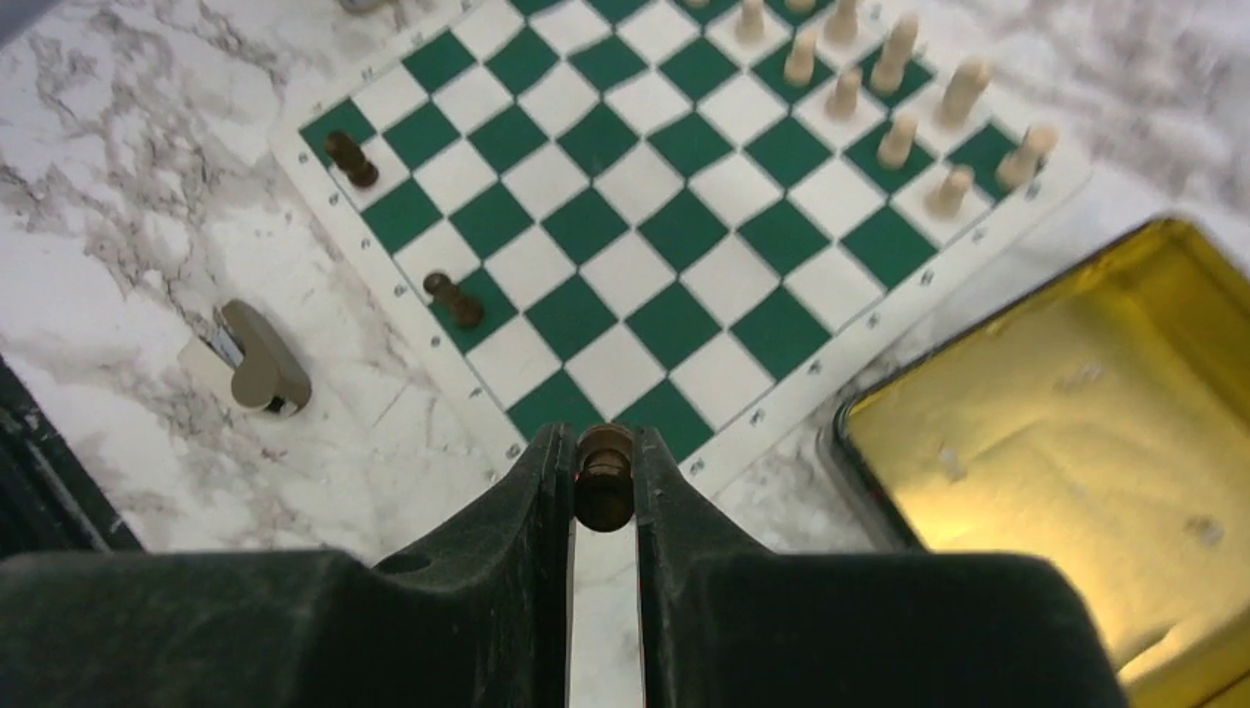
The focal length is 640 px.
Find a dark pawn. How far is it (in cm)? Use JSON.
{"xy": [345, 151], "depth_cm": 33.7}
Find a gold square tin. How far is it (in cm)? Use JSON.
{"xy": [1053, 443], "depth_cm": 28.5}
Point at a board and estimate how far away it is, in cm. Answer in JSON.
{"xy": [696, 254], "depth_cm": 33.1}
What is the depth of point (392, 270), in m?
0.347
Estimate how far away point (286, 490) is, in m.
0.320
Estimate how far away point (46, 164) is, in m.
0.397
